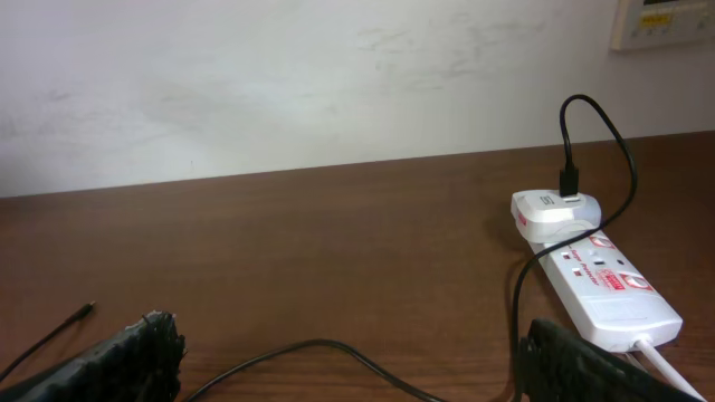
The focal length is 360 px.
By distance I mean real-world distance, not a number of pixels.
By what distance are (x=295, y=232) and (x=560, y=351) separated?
0.401 m

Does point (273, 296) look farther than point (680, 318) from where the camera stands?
Yes

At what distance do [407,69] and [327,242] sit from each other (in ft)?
0.970

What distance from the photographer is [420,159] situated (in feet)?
2.005

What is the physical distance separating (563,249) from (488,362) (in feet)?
0.431

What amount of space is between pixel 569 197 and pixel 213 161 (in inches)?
21.55

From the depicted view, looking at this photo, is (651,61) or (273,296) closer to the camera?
(273,296)

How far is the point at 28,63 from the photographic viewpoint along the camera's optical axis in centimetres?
57.7

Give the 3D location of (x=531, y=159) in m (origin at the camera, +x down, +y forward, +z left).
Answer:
(-0.063, 0.557, -0.273)

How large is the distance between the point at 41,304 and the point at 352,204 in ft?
1.239

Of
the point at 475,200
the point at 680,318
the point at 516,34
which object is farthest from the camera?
the point at 516,34

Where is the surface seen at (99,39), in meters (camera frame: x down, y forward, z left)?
(-0.247, 0.553, 0.392)

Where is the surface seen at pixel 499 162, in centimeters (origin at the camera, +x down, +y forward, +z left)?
(-5.8, 55.9, -22.5)

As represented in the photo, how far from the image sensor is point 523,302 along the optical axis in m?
0.315

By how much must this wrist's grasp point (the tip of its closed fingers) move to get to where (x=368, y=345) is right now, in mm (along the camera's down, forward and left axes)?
(85, 202, -12)

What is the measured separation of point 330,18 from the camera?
20.49 inches

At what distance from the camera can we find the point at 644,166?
1.610 feet

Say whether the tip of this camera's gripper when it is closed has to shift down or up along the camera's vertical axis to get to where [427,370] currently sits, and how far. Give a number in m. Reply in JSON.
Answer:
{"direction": "down", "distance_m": 0.093}

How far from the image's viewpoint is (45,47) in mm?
564

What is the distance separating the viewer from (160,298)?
0.383m

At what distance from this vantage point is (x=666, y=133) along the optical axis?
56.8 cm

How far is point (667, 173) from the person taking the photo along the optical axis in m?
0.468

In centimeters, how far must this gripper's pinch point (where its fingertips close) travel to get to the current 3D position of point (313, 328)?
24.1

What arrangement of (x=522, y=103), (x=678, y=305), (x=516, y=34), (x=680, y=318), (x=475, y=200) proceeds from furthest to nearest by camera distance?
(x=522, y=103) > (x=516, y=34) > (x=475, y=200) > (x=678, y=305) > (x=680, y=318)

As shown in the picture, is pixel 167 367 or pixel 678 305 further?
pixel 678 305

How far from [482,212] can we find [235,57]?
1.401 feet

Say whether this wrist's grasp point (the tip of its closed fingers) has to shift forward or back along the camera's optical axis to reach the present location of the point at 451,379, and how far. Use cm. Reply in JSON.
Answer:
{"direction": "forward", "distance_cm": 16.6}
